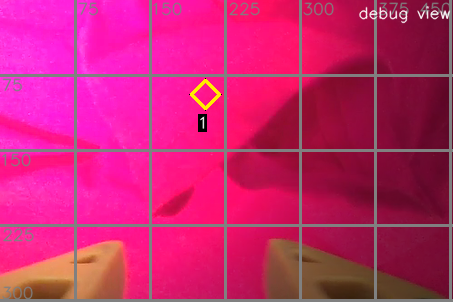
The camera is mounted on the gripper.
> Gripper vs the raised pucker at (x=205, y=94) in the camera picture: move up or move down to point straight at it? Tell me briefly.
Up.
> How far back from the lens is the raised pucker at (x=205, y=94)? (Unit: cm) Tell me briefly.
Maybe 13.0 centimeters.
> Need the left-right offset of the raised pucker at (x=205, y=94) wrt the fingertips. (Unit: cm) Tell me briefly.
Looks like 0.3 centimeters right.
